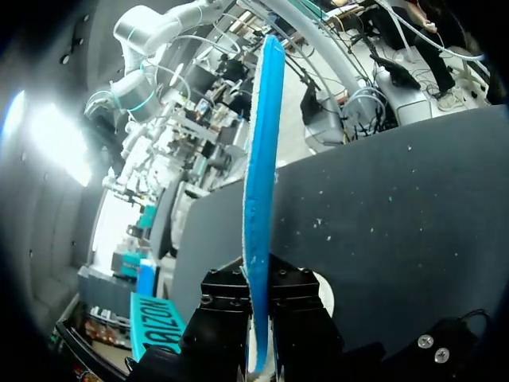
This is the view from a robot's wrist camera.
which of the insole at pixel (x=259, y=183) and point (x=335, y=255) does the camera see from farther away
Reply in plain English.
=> Comparing the insole at pixel (x=259, y=183) with point (x=335, y=255), the object at greater depth is point (x=335, y=255).
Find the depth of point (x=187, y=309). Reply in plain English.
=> Point (x=187, y=309) sits 35cm from the camera.
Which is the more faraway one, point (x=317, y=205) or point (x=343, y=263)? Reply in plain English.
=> Ranking point (x=317, y=205) and point (x=343, y=263) by depth, the farther comes out as point (x=317, y=205).
